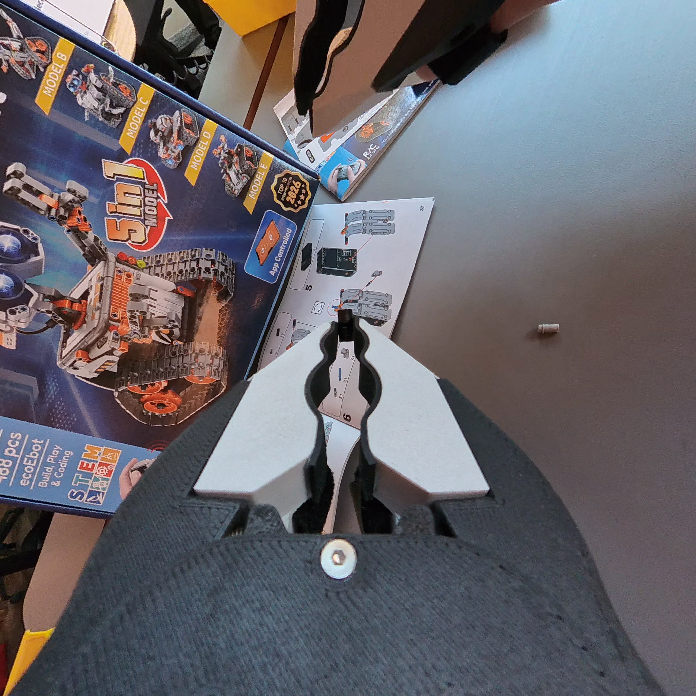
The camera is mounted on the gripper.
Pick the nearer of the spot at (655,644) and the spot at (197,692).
spot at (197,692)

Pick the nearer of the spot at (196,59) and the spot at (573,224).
spot at (573,224)

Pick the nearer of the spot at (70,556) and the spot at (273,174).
spot at (273,174)

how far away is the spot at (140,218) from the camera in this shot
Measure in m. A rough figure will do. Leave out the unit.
0.21

